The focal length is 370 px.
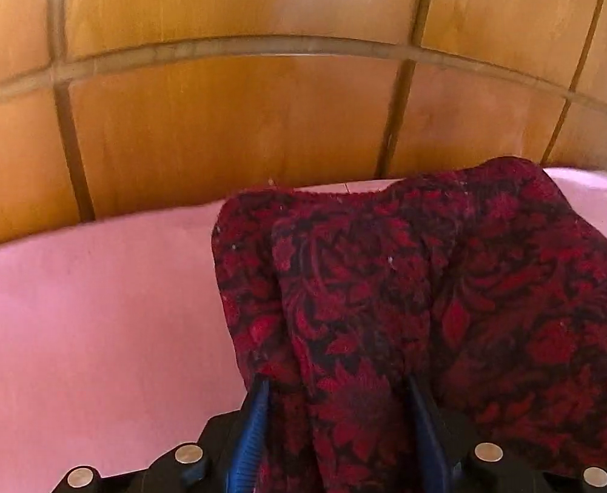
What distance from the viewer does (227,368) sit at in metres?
0.208

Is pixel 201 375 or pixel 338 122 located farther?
pixel 338 122

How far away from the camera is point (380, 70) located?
0.394 metres

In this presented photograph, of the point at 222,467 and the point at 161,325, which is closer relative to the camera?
the point at 222,467

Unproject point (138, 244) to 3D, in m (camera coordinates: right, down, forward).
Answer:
(-0.140, -0.004, 0.295)

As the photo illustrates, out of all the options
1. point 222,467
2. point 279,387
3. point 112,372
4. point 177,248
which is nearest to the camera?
point 222,467

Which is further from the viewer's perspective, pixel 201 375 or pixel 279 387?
pixel 201 375

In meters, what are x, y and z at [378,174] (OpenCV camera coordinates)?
(0.098, -0.096, 0.482)

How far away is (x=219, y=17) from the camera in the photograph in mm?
302

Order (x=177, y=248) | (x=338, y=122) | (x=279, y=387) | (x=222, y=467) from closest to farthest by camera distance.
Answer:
1. (x=222, y=467)
2. (x=279, y=387)
3. (x=177, y=248)
4. (x=338, y=122)

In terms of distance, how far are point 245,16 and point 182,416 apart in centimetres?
34.0

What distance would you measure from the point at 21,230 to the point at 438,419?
440 millimetres

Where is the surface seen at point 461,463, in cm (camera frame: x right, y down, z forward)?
(3.5, 4.8, 6.7)

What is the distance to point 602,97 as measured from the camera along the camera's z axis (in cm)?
54.9

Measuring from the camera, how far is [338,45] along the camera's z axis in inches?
14.17

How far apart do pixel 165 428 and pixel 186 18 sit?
0.333 meters

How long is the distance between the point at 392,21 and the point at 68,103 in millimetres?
349

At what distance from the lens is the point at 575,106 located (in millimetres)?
538

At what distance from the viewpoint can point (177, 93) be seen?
332 mm

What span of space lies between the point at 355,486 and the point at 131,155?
0.364 m

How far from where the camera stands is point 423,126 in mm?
462

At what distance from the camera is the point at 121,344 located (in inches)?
8.43

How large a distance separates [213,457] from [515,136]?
25.12 inches
